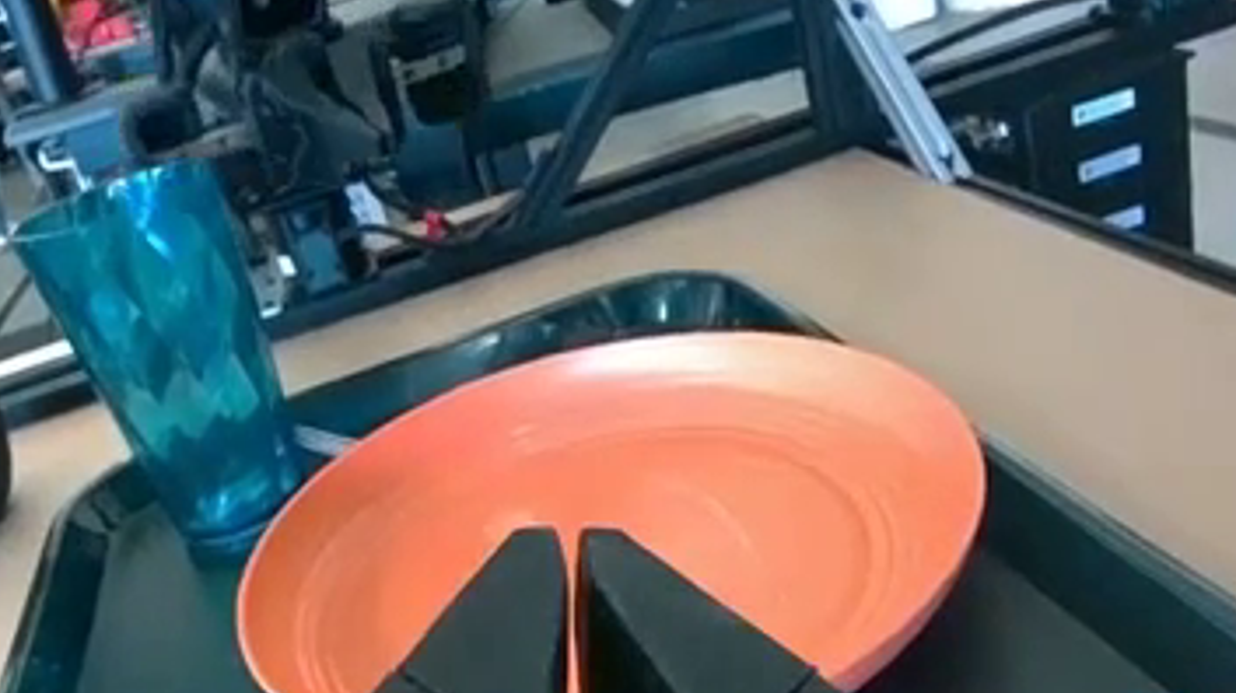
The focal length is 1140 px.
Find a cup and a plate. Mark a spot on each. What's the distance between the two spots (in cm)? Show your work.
Cup: at (131, 250), depth ≈ 48.4 cm
Plate: at (761, 449), depth ≈ 44.9 cm
Gap across the image ≈ 27.2 cm
Depth gap = 48.4 − 44.9 = 3.5 cm
Total distance = √(gap across the image² + depth gap²) = √(27.2² + 3.5²) = 27.4 cm
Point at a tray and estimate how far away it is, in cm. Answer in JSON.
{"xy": [1080, 628], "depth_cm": 33.4}
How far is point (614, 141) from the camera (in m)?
1.029
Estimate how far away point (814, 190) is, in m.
0.784
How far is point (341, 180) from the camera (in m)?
0.554
